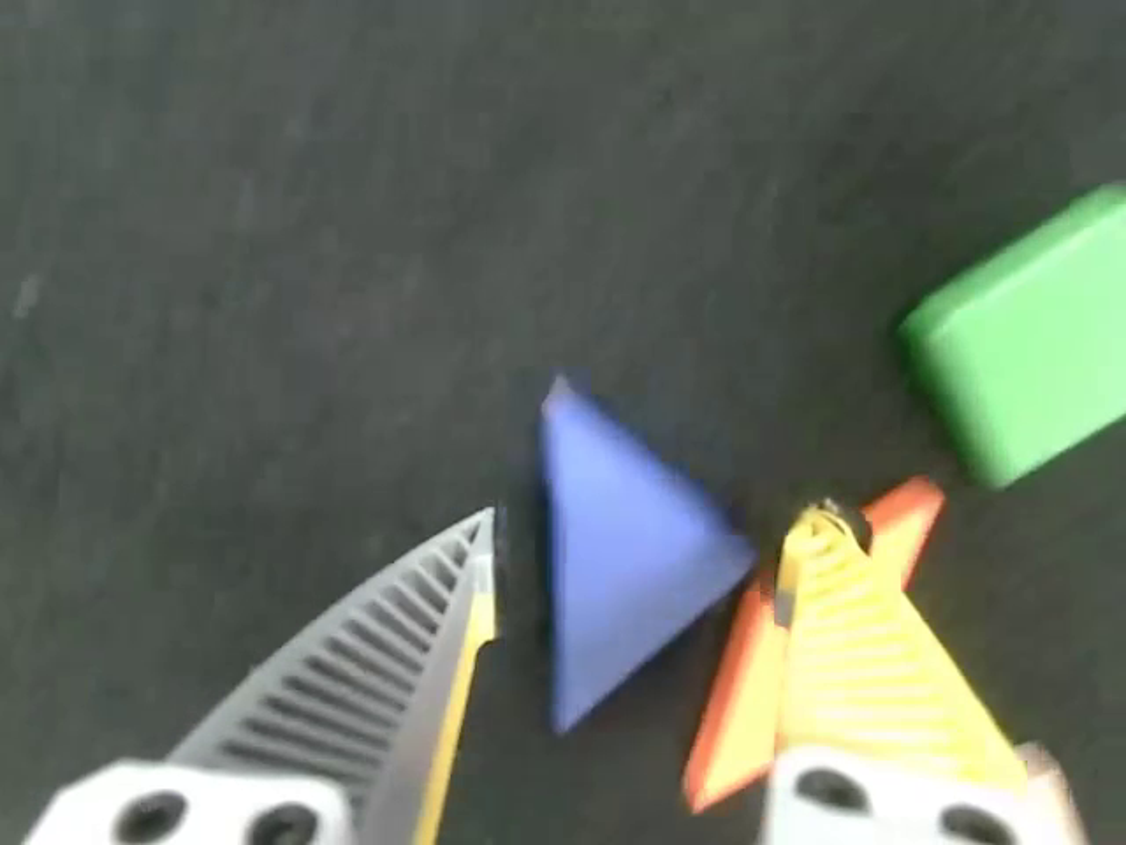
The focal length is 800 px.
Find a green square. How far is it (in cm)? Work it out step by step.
Location: (1017, 344)
Edge pixels: (1001, 252), (1105, 423)
Span in the image = √((1105 − 1001)² + (423 − 252)²) = 200 px
Physical span ≈ 3.3 cm
Depth = focal length × physical span ÷ span in the image = 800 × 3.3 ÷ 200 = 13.2 cm
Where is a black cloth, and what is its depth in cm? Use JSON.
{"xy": [314, 238], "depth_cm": 11.6}
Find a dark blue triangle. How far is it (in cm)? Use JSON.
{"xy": [646, 553], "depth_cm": 13.3}
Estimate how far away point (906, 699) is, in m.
0.087
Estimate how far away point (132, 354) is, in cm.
12.0
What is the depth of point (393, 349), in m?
0.123
